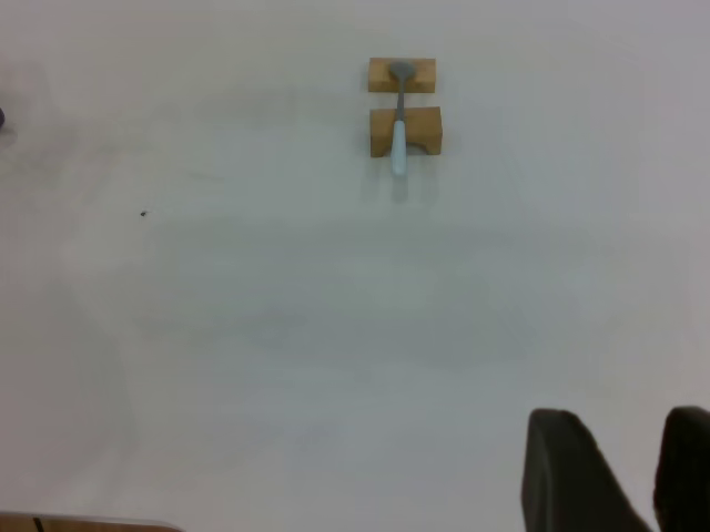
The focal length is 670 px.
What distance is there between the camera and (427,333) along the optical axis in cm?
50.2

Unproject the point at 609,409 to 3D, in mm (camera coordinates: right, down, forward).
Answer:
(180, 95, 470)

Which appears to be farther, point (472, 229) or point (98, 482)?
point (472, 229)

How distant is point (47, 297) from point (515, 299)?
0.359 m

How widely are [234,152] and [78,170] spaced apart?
13.4 centimetres

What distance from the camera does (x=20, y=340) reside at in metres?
0.505

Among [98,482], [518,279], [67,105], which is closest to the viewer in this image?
[98,482]

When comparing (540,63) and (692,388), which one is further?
(540,63)

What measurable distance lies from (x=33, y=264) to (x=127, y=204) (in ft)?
0.282

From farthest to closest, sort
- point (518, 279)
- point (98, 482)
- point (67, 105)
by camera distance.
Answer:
point (67, 105), point (518, 279), point (98, 482)

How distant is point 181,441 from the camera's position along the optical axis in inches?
18.30

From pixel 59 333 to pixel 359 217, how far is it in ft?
0.811

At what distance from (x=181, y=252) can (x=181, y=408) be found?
131 mm

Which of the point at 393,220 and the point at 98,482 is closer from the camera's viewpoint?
the point at 98,482

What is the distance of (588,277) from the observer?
1.714 ft

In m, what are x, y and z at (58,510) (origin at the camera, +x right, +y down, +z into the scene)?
(-0.190, 0.156, 0.444)

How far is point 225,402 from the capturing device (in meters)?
0.478

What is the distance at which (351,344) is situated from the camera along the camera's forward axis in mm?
498

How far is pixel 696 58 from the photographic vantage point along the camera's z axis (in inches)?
25.07

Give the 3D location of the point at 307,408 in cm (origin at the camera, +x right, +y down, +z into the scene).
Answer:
(-2.9, 9.6, 47.4)

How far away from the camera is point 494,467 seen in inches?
17.78

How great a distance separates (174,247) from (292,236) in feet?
0.310

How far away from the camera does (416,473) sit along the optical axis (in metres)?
0.451
